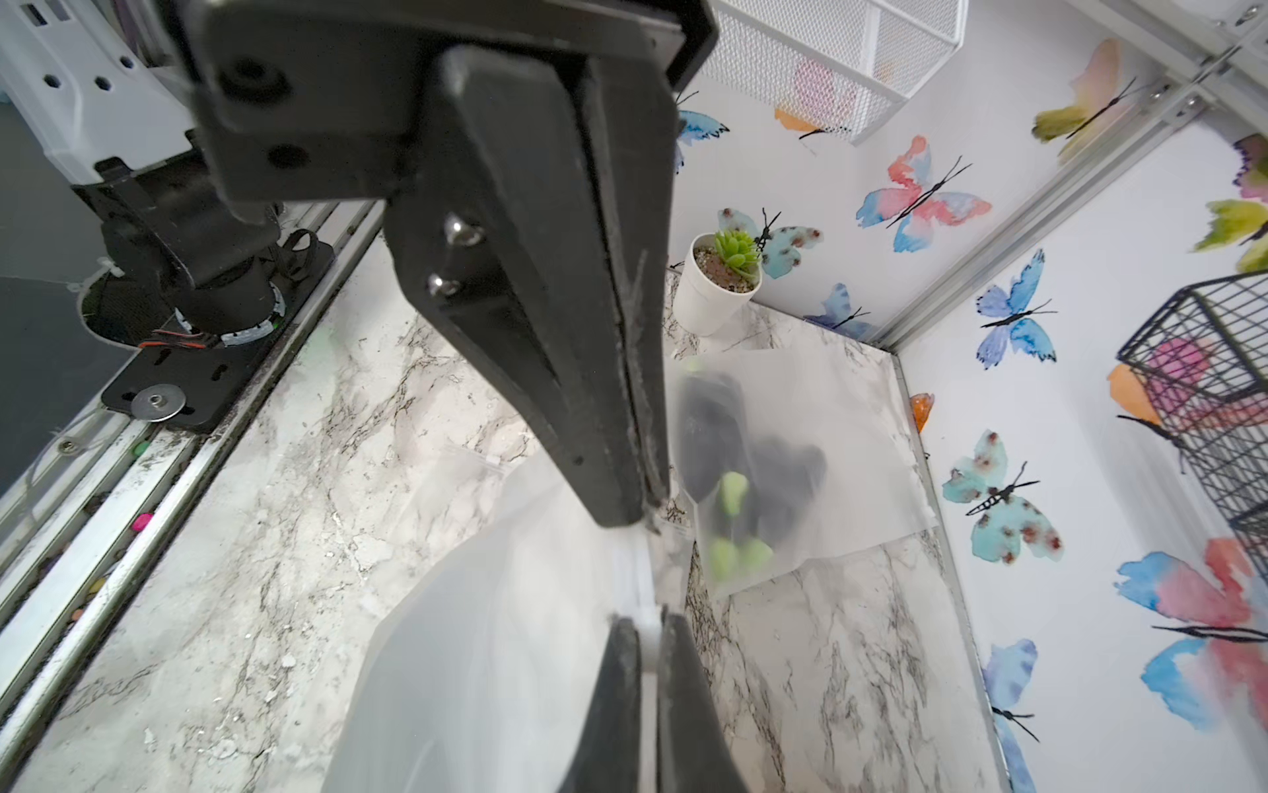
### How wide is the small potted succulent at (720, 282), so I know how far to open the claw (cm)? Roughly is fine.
About 9 centimetres.

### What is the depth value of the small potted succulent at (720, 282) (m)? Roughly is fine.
0.50 metres, roughly.

